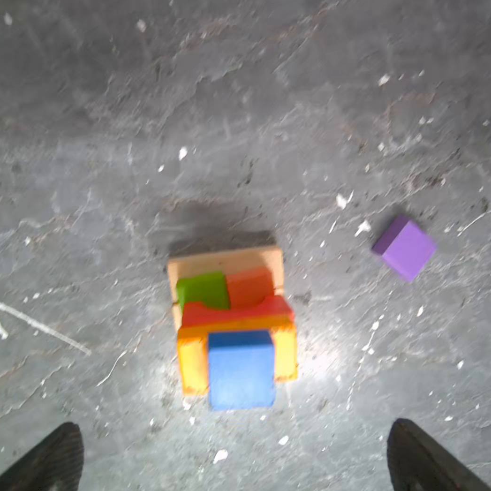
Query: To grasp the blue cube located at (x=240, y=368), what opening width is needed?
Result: 2.9 centimeters
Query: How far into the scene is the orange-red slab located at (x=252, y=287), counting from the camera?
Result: 19.3 centimeters
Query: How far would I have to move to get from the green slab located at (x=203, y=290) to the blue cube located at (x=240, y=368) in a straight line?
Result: 6.3 centimeters
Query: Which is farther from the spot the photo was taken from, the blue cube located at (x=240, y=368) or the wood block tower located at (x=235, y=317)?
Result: the wood block tower
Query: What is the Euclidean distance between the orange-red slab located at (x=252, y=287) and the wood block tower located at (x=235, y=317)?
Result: 3.2 centimeters
